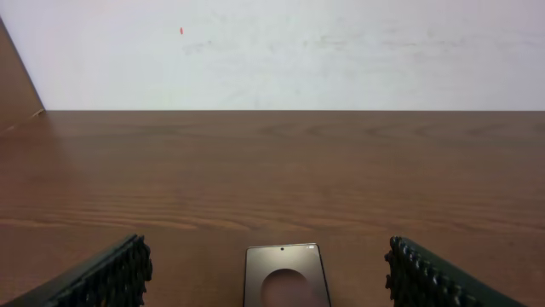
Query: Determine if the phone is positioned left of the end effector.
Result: nope
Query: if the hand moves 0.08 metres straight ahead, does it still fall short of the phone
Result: yep
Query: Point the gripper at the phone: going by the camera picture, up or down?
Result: down
